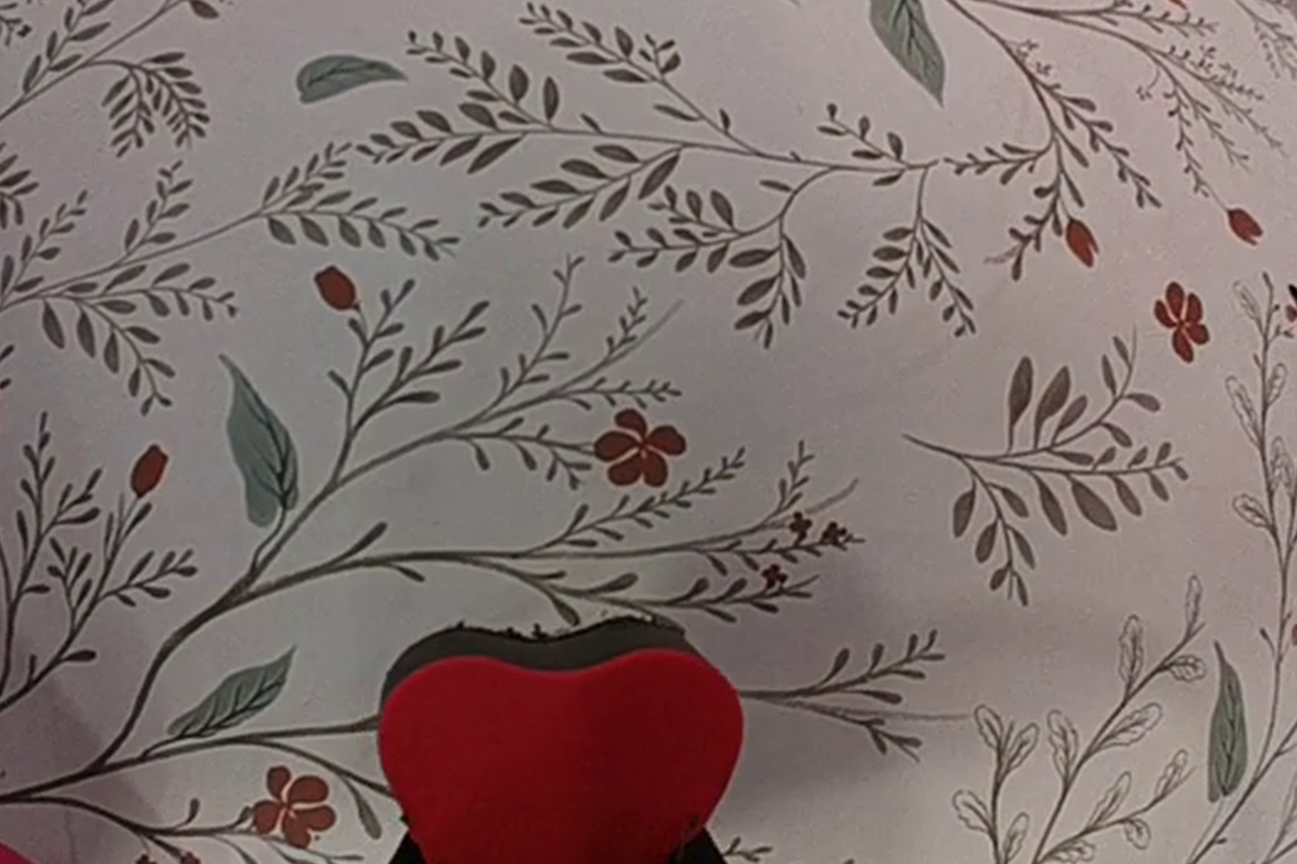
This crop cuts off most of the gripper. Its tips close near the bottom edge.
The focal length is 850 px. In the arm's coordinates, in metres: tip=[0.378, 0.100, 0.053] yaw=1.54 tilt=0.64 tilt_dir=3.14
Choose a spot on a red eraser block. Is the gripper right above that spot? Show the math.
Red eraser block: pixel (555, 813)
Where the gripper would land: (557, 856)
Gap right in the picture ≈ 0.000 m
Gap up in the picture ≈ 0.010 m
Picture right, in the arm's axes = (cos(yaw), sin(yaw)) = (cos(1.54), sin(1.54)) = (0.031, 1.000)
Picture up, in the arm's axes = (-sin(yaw), cos(yaw)) = (-1.000, 0.031)
Move = gap right * picture right + gap up * picture up = 0.000 * (0.031, 1.000) + 0.010 * (-1.000, 0.031) = (-0.010, 0.000) m
Target = tip + move = (0.378, 0.100) + (-0.010, 0.000) = (0.368, 0.100) m
Length of the move = sqrt((-0.010)^2 + 0.000^2) = 0.010 m
Lined up (within 0.02 m)? 0.010 < 0.02, so yes
